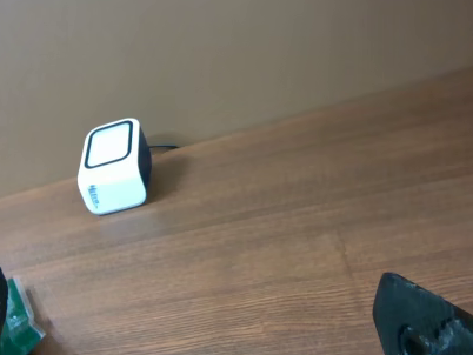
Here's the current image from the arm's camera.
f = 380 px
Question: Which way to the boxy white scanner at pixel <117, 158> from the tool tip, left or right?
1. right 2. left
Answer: 2. left

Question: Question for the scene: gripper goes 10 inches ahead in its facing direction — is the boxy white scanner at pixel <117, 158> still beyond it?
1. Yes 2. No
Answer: 1. Yes

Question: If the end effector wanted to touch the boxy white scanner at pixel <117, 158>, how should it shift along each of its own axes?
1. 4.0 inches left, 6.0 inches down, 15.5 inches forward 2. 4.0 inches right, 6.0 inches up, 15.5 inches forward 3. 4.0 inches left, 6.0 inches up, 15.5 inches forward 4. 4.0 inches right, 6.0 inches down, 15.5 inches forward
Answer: 1. 4.0 inches left, 6.0 inches down, 15.5 inches forward

